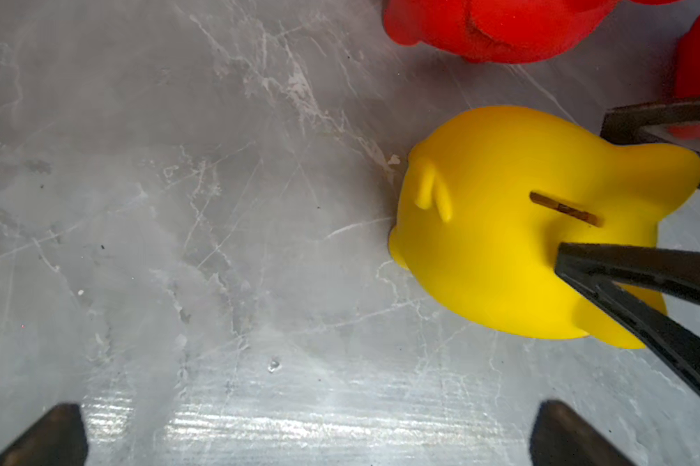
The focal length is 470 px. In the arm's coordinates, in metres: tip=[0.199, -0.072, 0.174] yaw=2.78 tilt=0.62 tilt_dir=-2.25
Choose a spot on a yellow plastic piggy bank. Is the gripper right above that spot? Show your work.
Yellow plastic piggy bank: at (515, 183)
Going straight down, the gripper lands at: (247, 300)
Offset right in the image: about 0.099 m
Offset up in the image: about 0.054 m
Image right, in the arm's axes = (cos(yaw), sin(yaw)) = (cos(2.78), sin(2.78)) = (-0.935, 0.354)
Image up, in the arm's axes = (-sin(yaw), cos(yaw)) = (-0.354, -0.935)
Move = offset right * image right + offset up * image up = 0.099 * (-0.935, 0.354) + 0.054 * (-0.354, -0.935) = (-0.112, -0.015) m
New position = tip + move = (0.199, -0.072) + (-0.112, -0.015) = (0.087, -0.087) m
Length of the move = sqrt((-0.112)^2 + (-0.015)^2) = 0.113 m
Lined up (within 0.02 m)? 0.113 >= 0.02, so no
